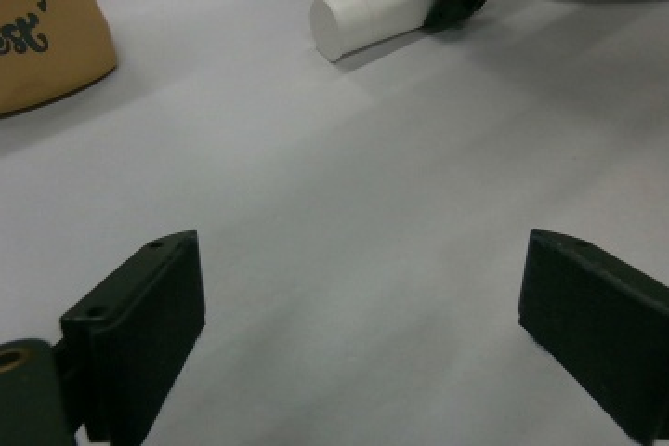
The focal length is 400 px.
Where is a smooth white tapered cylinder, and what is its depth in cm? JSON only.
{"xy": [354, 23], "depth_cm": 18.7}
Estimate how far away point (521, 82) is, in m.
0.188
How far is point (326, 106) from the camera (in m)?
0.180
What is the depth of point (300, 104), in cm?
18.1
